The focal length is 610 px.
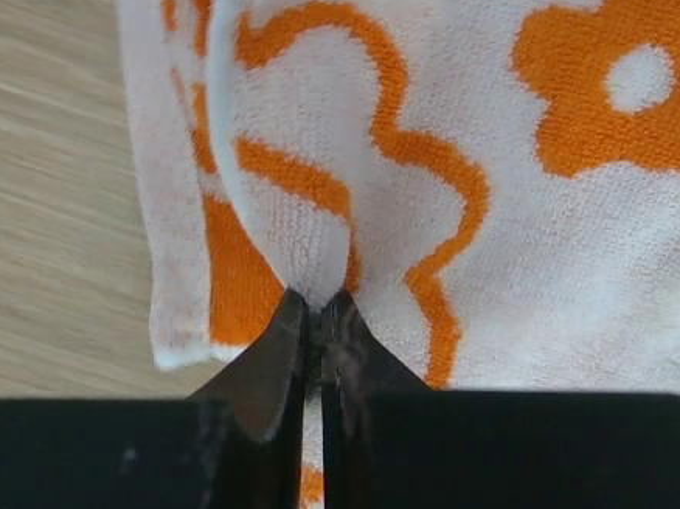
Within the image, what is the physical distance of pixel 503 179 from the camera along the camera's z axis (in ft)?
0.45

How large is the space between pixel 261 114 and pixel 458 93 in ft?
0.14

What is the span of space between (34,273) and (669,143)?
15.9 centimetres

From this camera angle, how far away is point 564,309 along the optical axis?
0.15m

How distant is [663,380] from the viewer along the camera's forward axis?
0.519 feet

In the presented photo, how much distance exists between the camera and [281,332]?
107mm

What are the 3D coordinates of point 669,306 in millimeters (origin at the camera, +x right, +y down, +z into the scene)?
(80, 13, 148)

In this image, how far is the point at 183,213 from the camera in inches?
5.75

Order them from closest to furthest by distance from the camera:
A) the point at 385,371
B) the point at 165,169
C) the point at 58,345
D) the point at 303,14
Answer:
1. the point at 385,371
2. the point at 303,14
3. the point at 165,169
4. the point at 58,345

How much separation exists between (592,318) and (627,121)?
0.159ft

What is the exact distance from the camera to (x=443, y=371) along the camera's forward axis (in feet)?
0.52

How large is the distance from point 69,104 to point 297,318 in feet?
0.25

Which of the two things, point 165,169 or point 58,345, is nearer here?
point 165,169

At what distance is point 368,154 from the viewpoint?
13.4cm

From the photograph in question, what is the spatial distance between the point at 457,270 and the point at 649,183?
4.7 cm

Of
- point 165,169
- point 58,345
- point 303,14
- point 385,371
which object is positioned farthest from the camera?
point 58,345

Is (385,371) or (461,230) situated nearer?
(385,371)

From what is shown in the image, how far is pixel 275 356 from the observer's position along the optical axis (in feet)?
0.32

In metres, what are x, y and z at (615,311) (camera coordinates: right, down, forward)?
(0.067, 0.014, 0.149)

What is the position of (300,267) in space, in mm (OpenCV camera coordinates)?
(-9, 3, 134)

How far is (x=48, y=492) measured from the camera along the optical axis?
0.103 ft
